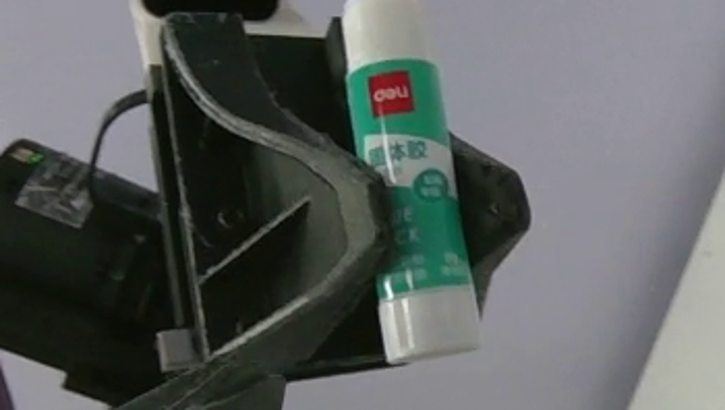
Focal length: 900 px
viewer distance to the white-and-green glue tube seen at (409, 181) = 7.0 inches.
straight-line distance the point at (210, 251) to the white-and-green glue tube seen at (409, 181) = 3.0 inches.
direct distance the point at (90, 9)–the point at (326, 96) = 23.7 inches.
